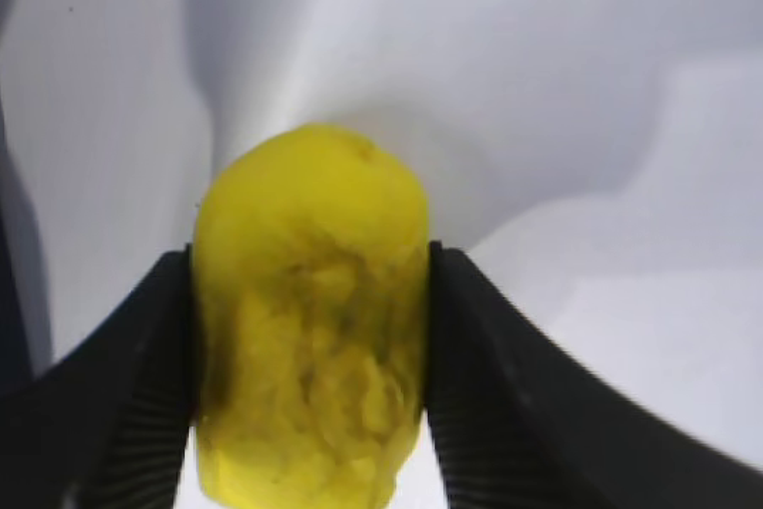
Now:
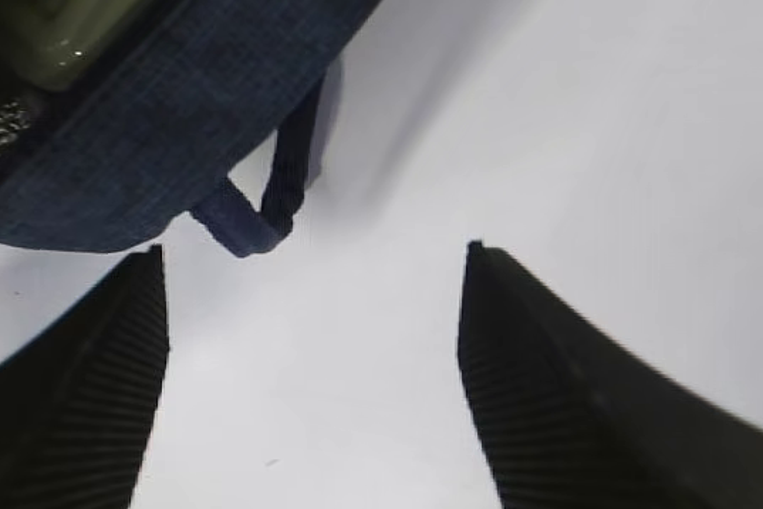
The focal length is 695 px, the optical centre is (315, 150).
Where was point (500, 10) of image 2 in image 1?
[237, 84]
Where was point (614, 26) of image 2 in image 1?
[430, 68]
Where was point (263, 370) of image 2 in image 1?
out of view
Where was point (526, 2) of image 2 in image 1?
[274, 60]
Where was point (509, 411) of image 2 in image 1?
on the gripper
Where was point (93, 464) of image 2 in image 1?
on the gripper
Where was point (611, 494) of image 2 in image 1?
on the gripper
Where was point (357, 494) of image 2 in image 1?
out of view
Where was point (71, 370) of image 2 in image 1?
on the gripper
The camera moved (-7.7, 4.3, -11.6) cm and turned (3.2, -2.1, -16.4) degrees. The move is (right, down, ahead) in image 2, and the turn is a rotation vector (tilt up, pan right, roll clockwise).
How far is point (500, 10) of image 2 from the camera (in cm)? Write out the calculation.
Same point in image 1: (237, 84)
Lens distortion: small
With the camera's turn undone = (237, 84) rotated by (-3.2, 2.1, 16.4) degrees = (279, 107)
Parallax in x = 279 - 500 = -221 px
Pixels from centre = 279 - 315 = -36 px
Depth = (focal length × move right - pixels from centre × move ahead) / parallax = (695 × (-7.7) - (-36) × (-11.6)) / (-221) = (-5351.5 - 417.6) / (-221) = -5769.1 / (-221) = 26.1 cm
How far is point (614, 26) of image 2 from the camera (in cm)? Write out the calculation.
Same point in image 1: (430, 68)
Lens distortion: small
With the camera's turn undone = (430, 68) rotated by (-3.2, 2.1, 16.4) degrees = (469, 146)
Parallax in x = 469 - 614 = -145 px
Pixels from centre = 469 - 315 = 154 px
Depth = (focal length × move right - pixels from centre × move ahead) / parallax = (695 × (-7.7) - 154 × (-11.6)) / (-145) = (-5351.5 - (-1786.4)) / (-145) = -3565.1 / (-145) = 24.6 cm
